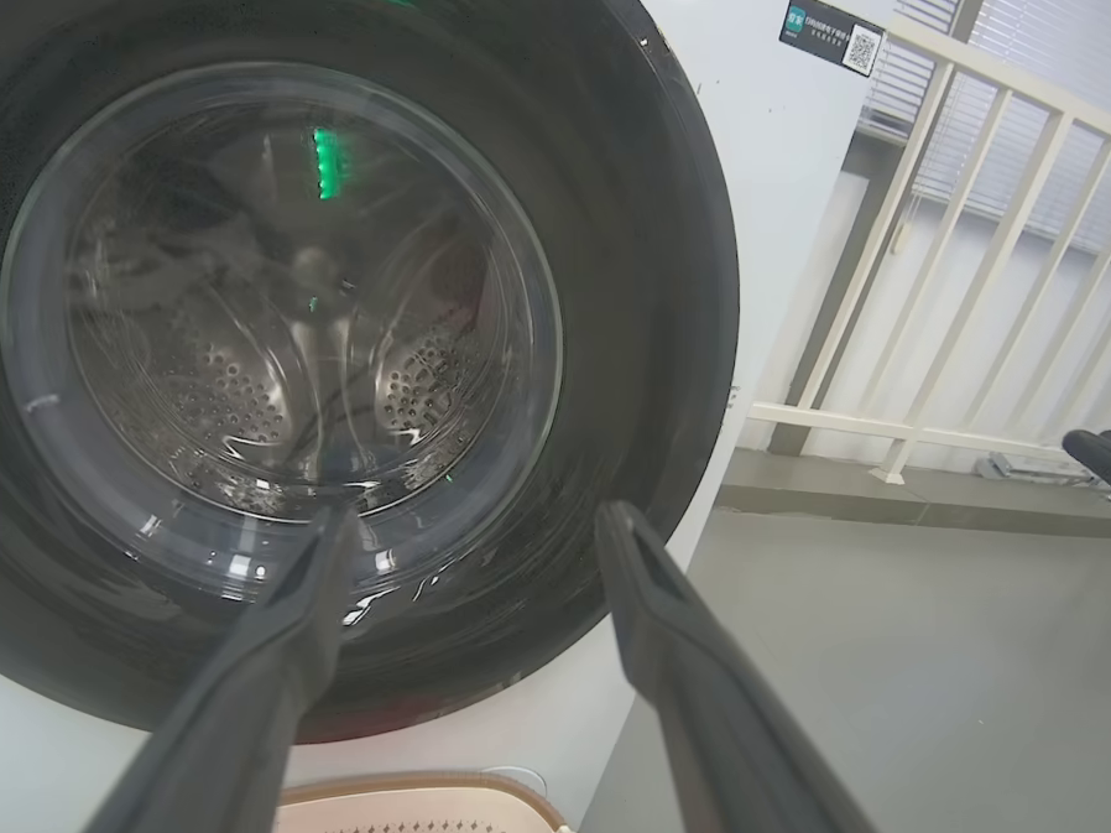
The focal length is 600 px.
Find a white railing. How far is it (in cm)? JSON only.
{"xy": [1094, 384], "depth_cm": 179.4}
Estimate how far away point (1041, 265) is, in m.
1.57
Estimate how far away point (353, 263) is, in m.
0.35
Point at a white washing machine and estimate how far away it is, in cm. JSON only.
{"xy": [175, 266], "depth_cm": 33.7}
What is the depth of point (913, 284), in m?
1.56
